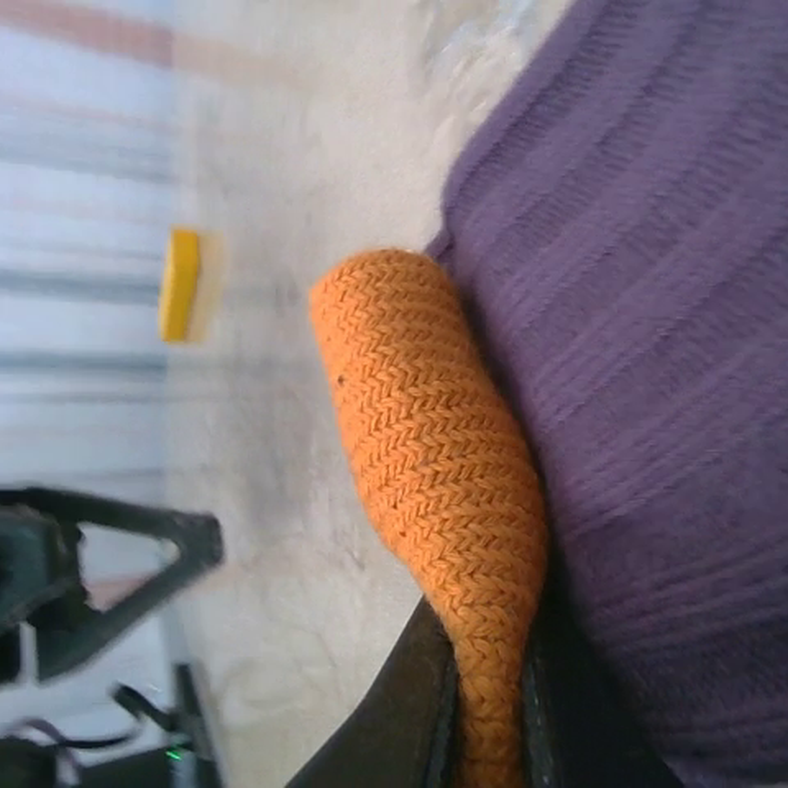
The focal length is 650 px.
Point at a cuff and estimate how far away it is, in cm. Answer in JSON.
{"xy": [435, 494], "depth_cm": 8.1}
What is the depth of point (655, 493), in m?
0.081
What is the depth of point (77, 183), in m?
0.560
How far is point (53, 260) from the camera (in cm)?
56.2
